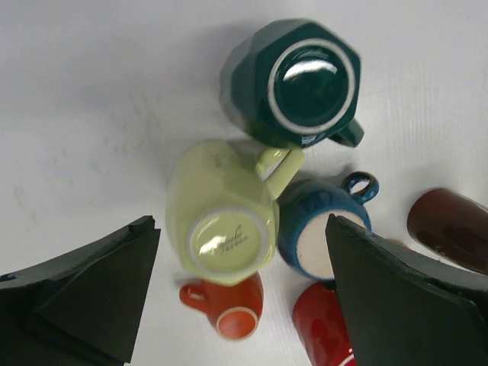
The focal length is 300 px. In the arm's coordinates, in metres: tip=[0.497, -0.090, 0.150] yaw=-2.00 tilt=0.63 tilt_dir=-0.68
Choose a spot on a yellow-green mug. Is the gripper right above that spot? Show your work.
Yellow-green mug: at (221, 217)
Going straight down, the gripper lands at: (236, 207)
Offset right in the picture ~ -0.009 m
Offset up in the picture ~ -0.005 m
Picture right, in the arm's axes = (cos(yaw), sin(yaw)) = (cos(-2.00), sin(-2.00)) = (-0.416, -0.909)
Picture up, in the arm's axes = (-sin(yaw), cos(yaw)) = (0.909, -0.416)
Move = offset right * picture right + offset up * picture up = -0.009 * (-0.416, -0.909) + (-0.005) * (0.909, -0.416) = (-0.001, 0.010) m
Goal = tip + move = (0.497, -0.090) + (-0.001, 0.010) = (0.496, -0.080) m
Length of the move = sqrt((-0.001)**2 + 0.010**2) = 0.010 m
Lined up (within 0.02 m)? 0.010 < 0.02, so yes
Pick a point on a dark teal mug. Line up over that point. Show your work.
Dark teal mug: at (293, 80)
Going straight down, the gripper lands at: (236, 207)
Offset right in the picture ~ 0.029 m
Offset up in the picture ~ 0.068 m
Picture right, in the arm's axes = (cos(yaw), sin(yaw)) = (cos(-2.00), sin(-2.00)) = (-0.416, -0.909)
Picture up, in the arm's axes = (-sin(yaw), cos(yaw)) = (0.909, -0.416)
Move = offset right * picture right + offset up * picture up = 0.029 * (-0.416, -0.909) + 0.068 * (0.909, -0.416) = (0.050, -0.055) m
Goal = tip + move = (0.497, -0.090) + (0.050, -0.055) = (0.547, -0.145) m
Length of the move = sqrt(0.050**2 + (-0.055)**2) = 0.074 m
Lined up before the move (within 0.02 m)? 0.074 >= 0.02, so no
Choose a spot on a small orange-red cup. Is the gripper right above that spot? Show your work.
Small orange-red cup: at (229, 305)
Going straight down, the gripper lands at: (236, 207)
Offset right in the picture ~ 0.000 m
Offset up in the picture ~ -0.113 m
Picture right, in the arm's axes = (cos(yaw), sin(yaw)) = (cos(-2.00), sin(-2.00)) = (-0.416, -0.909)
Picture up, in the arm's axes = (-sin(yaw), cos(yaw)) = (0.909, -0.416)
Move = offset right * picture right + offset up * picture up = 0.000 * (-0.416, -0.909) + (-0.113) * (0.909, -0.416) = (-0.103, 0.047) m
Goal = tip + move = (0.497, -0.090) + (-0.103, 0.047) = (0.394, -0.043) m
Length of the move = sqrt((-0.103)**2 + 0.047**2) = 0.113 m
Lined up (within 0.02 m)? 0.113 >= 0.02, so no
